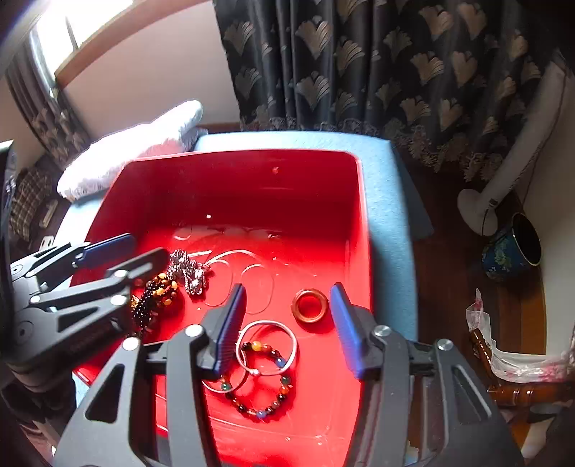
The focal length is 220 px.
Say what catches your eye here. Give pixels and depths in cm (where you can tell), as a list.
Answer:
- silver bangle [268,347]
- beads [158,291]: 16.6 cm
- coloured bead bracelet [266,392]
- copper ring [310,305]
- light blue cloth [388,201]: 21.3 cm
- red plastic bin [363,230]: 13.2 cm

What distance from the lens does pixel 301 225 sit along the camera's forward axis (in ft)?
0.693

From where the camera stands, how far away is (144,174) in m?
0.207

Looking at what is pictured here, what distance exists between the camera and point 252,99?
73.9cm

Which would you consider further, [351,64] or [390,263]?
[351,64]

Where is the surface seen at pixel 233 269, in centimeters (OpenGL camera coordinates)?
(-5.1, -3.1, -19.6)

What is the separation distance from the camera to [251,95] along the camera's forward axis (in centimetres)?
72.6

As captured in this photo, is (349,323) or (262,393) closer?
(349,323)

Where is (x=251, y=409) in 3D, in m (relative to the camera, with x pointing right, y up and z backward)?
(-0.030, -0.137, -0.133)

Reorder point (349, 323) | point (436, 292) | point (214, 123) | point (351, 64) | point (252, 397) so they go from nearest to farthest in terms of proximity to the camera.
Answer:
point (349, 323) → point (252, 397) → point (351, 64) → point (436, 292) → point (214, 123)

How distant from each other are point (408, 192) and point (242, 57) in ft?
2.355

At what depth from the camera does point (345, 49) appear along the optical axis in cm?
46.8

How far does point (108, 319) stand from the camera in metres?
0.069

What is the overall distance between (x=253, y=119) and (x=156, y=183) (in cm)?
72.3

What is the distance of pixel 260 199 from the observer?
0.751 feet

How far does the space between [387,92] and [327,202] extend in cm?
66.0

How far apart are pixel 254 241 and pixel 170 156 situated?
122 mm

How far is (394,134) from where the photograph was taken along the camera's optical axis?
0.769 m
